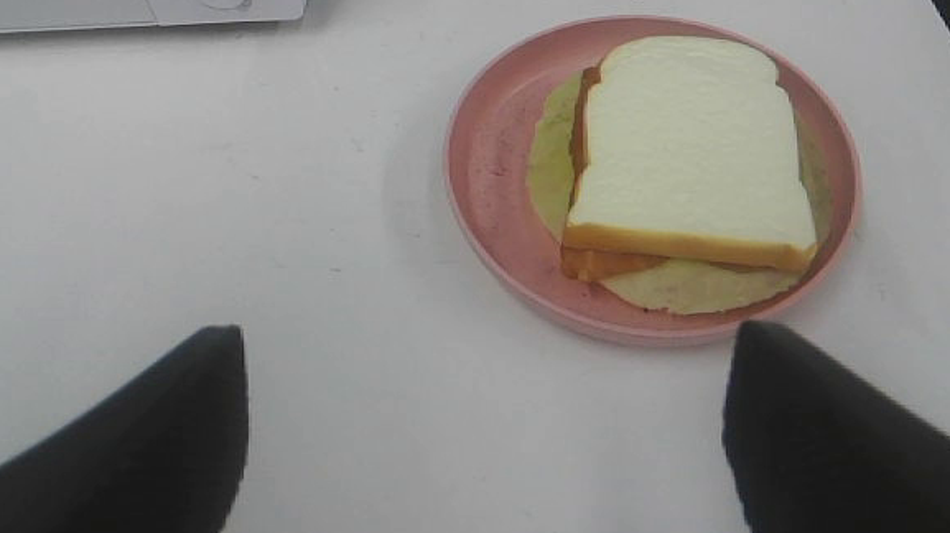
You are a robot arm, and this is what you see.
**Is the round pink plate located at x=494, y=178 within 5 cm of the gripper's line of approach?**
No.

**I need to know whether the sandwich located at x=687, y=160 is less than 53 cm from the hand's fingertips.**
Yes.

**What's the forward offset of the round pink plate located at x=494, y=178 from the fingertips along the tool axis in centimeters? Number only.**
31.2

